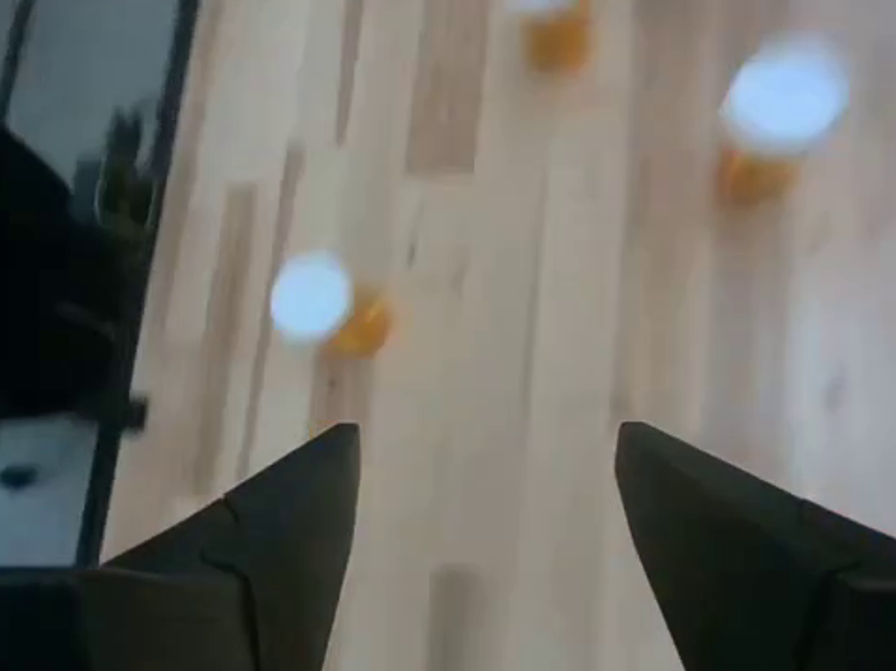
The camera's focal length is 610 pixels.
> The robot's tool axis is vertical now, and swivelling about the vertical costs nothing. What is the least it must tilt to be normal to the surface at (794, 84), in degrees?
2
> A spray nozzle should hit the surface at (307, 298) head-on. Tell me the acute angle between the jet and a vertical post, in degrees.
6
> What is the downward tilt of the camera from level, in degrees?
70
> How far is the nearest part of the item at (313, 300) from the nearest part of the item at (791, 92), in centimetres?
17.9
